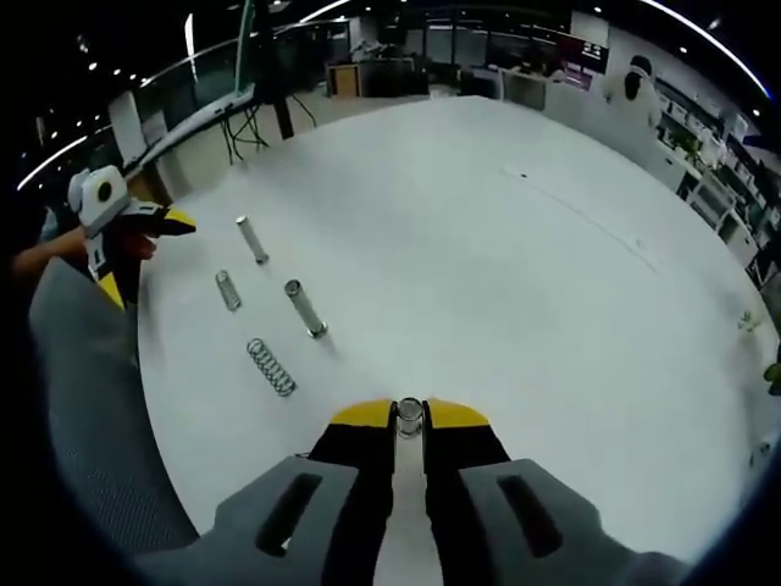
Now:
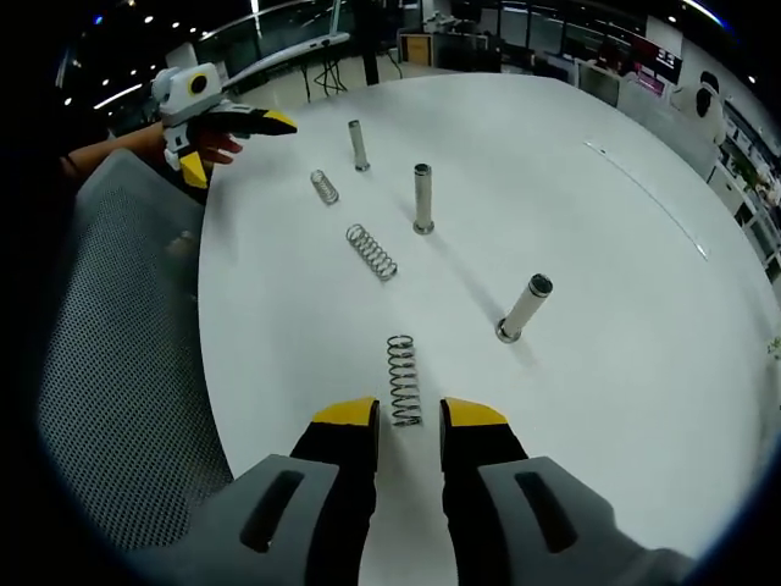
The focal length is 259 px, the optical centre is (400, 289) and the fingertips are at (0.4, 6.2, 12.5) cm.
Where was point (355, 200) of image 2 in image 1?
[257, 303]
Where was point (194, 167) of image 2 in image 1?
[111, 290]
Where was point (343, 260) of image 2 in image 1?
[249, 373]
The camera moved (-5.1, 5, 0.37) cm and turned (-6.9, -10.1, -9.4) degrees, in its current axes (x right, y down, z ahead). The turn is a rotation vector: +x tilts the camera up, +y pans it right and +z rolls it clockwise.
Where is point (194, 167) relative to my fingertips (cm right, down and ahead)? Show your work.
Match in image 1: (111, 290)
Lens distortion: too large to triangulate
Estimated depth ~ 15.6 cm
Right of the camera ~ -18.3 cm
Down from the camera ~ -10.9 cm
Offset = (right, down, depth) - fingertips = (-18.3, -10.9, 15.6) - (0.4, 6.2, 12.5) = (-18.7, -17.1, 3.1) cm
Is that point where the fingertips would close? no
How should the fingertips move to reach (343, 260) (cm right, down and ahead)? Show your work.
Match in image 1: (249, 373)
Lens distortion: too large to triangulate
Estimated depth ~ 19.4 cm
Right of the camera = (x - centre x) * depth / focal length = (343 - 400) * 19.4 / 259 = -4.3 cm
Down from the camera = (y - centre y) * depth / focal length = (260 - 289) * 19.4 / 259 = -2.2 cm
Offset = (right, down, depth) - fingertips = (-4.3, -2.2, 19.4) - (0.4, 6.2, 12.5) = (-4.7, -8.4, 6.9) cm
Is that point where the fingertips would close? no
